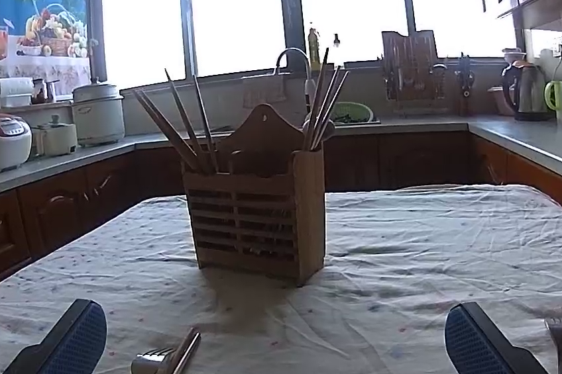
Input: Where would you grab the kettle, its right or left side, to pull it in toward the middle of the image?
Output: Left.
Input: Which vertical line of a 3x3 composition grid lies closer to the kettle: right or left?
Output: Right.
